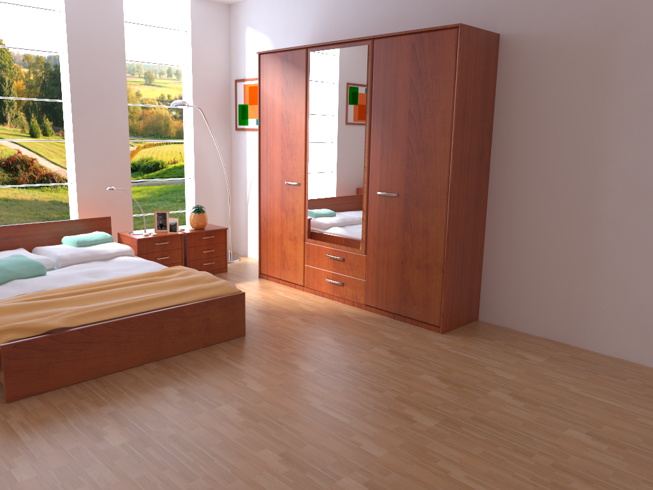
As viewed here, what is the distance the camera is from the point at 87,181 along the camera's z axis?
505 cm

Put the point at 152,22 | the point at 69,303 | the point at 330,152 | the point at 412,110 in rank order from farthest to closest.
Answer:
the point at 152,22 → the point at 330,152 → the point at 412,110 → the point at 69,303

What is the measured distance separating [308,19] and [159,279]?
2724 millimetres

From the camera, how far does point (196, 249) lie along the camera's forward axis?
5.14 meters

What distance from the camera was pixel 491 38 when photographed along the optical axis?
3701 mm

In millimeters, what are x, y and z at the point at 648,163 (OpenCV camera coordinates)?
(1837, -463, 3222)

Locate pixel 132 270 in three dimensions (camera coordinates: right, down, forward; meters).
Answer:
(-1.43, 0.19, 4.16)

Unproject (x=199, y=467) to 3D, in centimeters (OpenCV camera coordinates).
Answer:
(-51, 89, 225)

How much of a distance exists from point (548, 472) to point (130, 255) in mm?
3462

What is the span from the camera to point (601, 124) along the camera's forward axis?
3.38 m

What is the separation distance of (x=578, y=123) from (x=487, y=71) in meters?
0.68

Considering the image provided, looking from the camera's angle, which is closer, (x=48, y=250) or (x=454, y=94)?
(x=454, y=94)

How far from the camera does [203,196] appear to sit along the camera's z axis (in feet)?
19.4

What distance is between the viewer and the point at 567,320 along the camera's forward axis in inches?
145

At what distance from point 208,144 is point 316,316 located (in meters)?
2.60

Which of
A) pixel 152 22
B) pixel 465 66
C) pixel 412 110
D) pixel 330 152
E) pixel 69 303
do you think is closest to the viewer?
pixel 69 303

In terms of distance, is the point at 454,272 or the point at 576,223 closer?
the point at 576,223

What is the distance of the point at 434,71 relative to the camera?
362cm

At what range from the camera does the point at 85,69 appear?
4889 millimetres

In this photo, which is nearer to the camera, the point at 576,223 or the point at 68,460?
the point at 68,460

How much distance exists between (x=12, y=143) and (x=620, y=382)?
21.2ft

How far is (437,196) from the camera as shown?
147 inches

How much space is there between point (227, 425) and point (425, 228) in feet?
6.29
